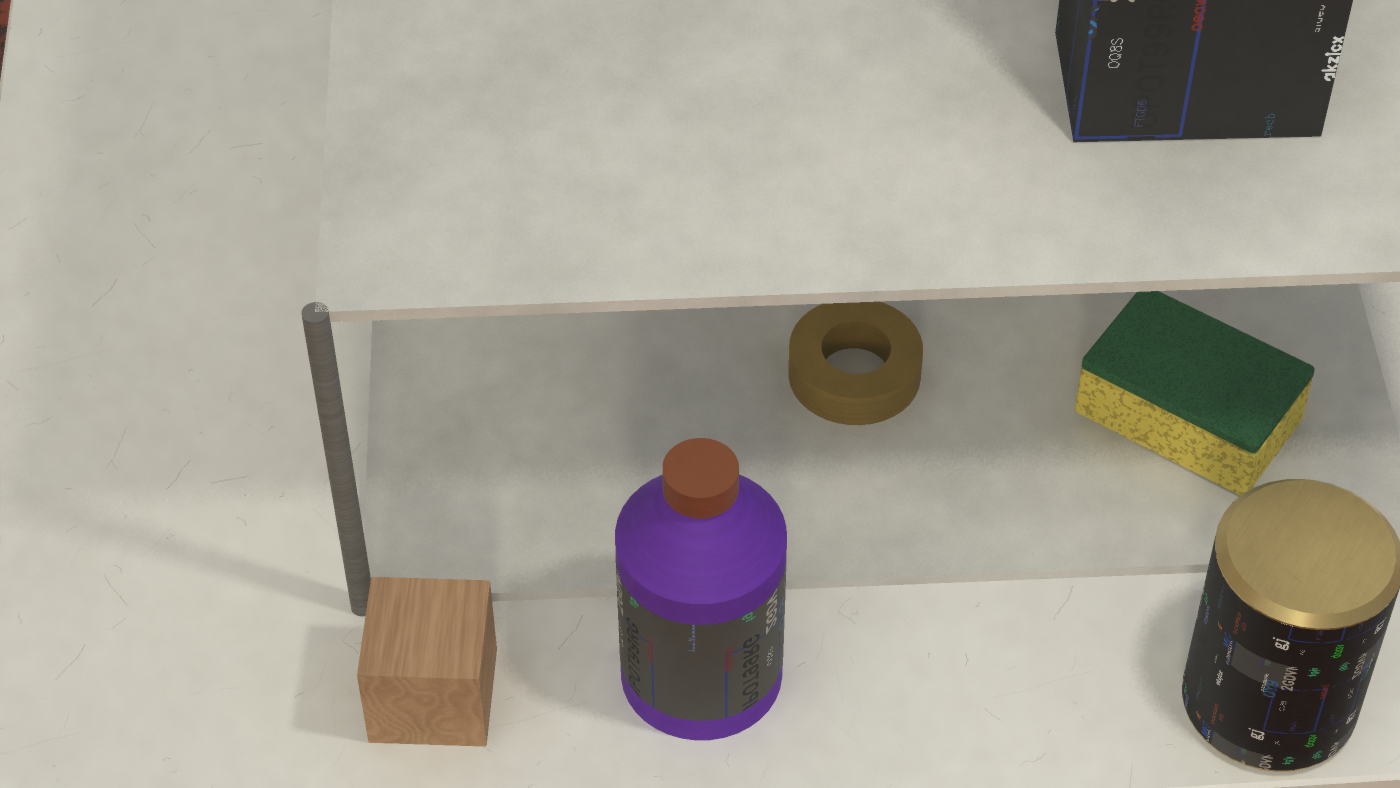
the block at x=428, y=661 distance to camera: 113 centimeters
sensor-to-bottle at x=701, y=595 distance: 109 centimeters
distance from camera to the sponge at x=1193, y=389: 123 centimeters
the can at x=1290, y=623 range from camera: 107 centimeters
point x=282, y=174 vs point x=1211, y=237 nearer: point x=1211, y=237
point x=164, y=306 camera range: 132 centimeters
